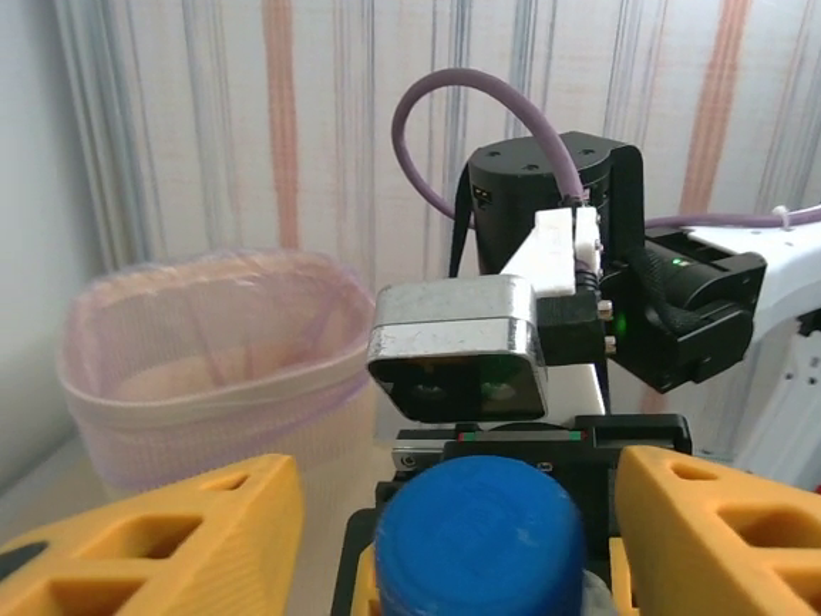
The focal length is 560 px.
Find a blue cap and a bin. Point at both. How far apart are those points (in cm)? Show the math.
Blue cap: pixel (477, 538), depth ≈ 8.7 cm
Bin: pixel (214, 360), depth ≈ 61.0 cm
Gap in the image plane ≈ 27.0 cm
Depth gap = 61.0 − 8.7 = 52.3 cm
Total distance = √(gap in the image plane² + depth gap²) = √(27.0² + 52.3²) = 58.9 cm
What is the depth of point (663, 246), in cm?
29.7
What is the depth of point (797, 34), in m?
0.600
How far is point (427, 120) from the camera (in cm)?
69.0
